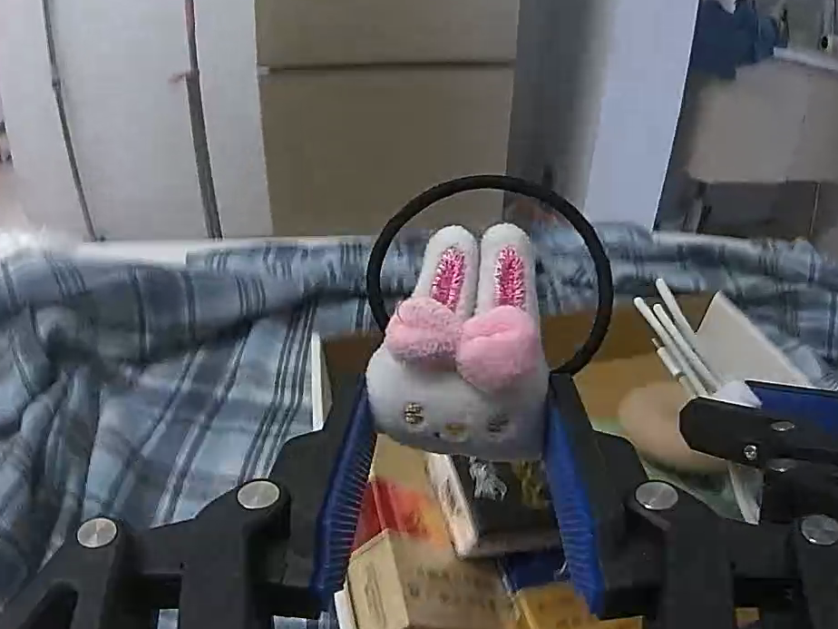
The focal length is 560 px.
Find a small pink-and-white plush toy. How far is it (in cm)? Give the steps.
Pixel: (460, 371)
Edge pixels: (383, 342), (540, 342)
Apparent span = 540 - 383 = 157 px
True span ≈ 3.1 cm
Distance from the camera = focal length × true span / apparent span = 560 × 3.1 / 157 = 11.1 cm
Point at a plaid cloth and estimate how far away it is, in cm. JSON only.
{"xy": [62, 339], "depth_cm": 24.4}
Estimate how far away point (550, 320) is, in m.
0.29
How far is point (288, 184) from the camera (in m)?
1.13
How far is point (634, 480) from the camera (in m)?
0.08
